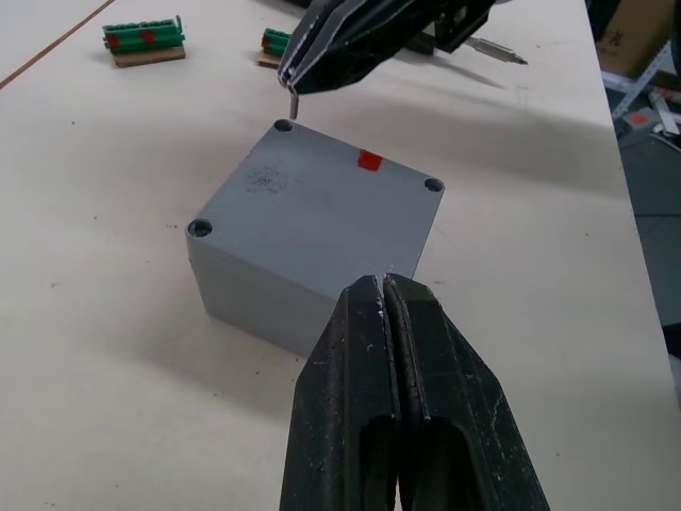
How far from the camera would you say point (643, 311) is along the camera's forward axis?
21.6 centimetres

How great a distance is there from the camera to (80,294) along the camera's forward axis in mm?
168

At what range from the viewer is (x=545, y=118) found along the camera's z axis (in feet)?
1.00

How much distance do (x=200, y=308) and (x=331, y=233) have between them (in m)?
0.07

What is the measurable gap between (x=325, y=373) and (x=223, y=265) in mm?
82

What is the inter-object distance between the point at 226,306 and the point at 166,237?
0.05 m

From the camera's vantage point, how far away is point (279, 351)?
6.68 inches

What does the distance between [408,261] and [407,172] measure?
0.04 meters

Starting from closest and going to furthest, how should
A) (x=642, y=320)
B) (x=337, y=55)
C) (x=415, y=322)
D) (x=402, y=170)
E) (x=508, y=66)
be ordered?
(x=415, y=322) → (x=337, y=55) → (x=402, y=170) → (x=642, y=320) → (x=508, y=66)

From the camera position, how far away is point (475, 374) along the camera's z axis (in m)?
0.06

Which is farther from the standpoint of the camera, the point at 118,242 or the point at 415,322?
the point at 118,242

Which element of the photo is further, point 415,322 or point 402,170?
point 402,170

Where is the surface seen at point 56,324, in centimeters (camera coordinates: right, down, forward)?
(-11.0, 2.7, 16.0)

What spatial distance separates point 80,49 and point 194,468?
0.849 ft

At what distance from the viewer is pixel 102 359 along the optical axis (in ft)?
0.51

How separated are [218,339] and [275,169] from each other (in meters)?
0.07

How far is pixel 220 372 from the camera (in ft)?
0.53

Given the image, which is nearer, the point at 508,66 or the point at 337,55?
the point at 337,55

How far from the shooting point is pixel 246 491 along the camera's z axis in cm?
13.9

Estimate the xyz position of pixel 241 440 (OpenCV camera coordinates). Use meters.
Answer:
(-0.036, 0.066, 0.148)

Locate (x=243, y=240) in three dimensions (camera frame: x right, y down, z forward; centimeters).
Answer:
(-3.1, -0.5, 13.5)

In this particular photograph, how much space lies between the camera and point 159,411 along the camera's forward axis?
14.9 cm

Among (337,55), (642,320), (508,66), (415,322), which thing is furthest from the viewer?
(508,66)
